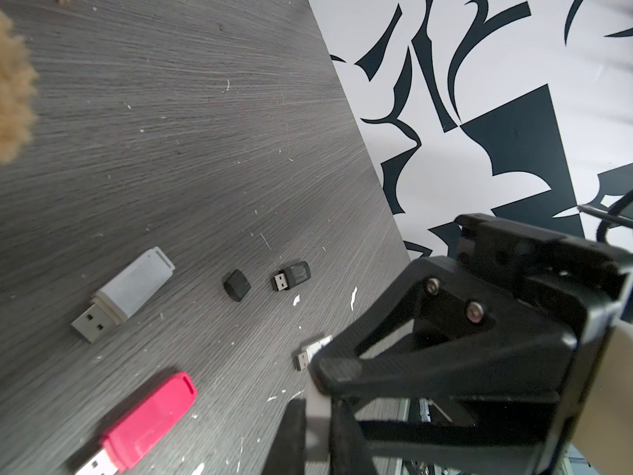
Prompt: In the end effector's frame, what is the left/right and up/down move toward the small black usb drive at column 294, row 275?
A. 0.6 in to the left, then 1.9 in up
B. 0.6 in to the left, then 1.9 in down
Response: B.

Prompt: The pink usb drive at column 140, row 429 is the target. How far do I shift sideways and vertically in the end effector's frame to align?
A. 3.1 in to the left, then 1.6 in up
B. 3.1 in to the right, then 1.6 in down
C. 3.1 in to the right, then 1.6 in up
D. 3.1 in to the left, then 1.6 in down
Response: D.

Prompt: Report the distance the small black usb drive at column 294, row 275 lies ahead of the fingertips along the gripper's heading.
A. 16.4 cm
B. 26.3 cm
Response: A.

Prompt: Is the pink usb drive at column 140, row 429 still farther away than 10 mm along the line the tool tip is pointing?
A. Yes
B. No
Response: A.

